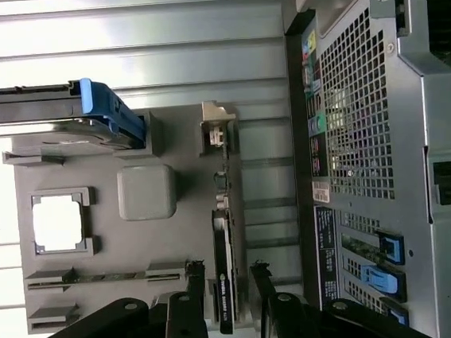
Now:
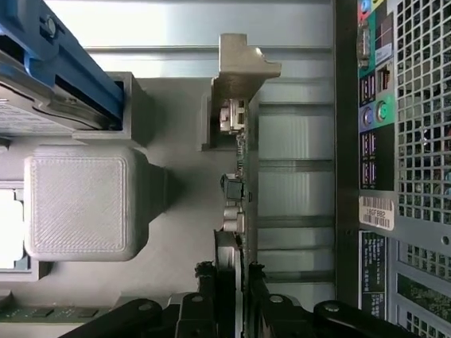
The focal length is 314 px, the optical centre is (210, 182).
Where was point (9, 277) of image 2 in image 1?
[73, 255]
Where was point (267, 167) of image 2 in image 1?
[248, 165]
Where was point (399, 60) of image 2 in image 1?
[325, 91]
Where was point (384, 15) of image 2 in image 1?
[315, 60]
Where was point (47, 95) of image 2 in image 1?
[110, 136]
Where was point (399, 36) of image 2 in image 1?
[323, 75]
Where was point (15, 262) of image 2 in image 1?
[76, 244]
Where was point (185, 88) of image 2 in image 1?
[185, 113]
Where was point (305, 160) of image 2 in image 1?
[274, 158]
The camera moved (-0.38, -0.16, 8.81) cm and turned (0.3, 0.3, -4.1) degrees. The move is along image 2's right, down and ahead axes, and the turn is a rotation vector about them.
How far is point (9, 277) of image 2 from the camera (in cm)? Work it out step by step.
Same point in image 1: (73, 255)
Lens distortion: small
Corrected for the turn = (73, 255) rotated by (-0.3, -0.3, 4.1) degrees = (66, 247)
Disparity in x = 66 - 9 = 57 px
Pixels from centre = 66 - 210 = -144 px
Depth = (focal length · move right - pixels from centre · move ahead) / disparity = (314 · (-0.38) - (-144) · 8.81) / 57 = (-119.32 - (-1268.64)) / 57 = 1149.32 / 57 = 20.2 cm
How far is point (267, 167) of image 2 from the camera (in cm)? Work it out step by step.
Same point in image 1: (248, 165)
Lens distortion: small
Corrected for the turn = (248, 165) rotated by (-0.3, -0.3, 4.1) degrees = (247, 169)
Disparity in x = 247 - 267 = -20 px
Pixels from centre = 247 - 210 = 37 px
Depth = (focal length · move right - pixels from centre · move ahead) / disparity = (314 · (-0.38) - 37 · 8.81) / (-20) = (-119.32 - 325.97) / (-20) = -445.29 / (-20) = 22.3 cm
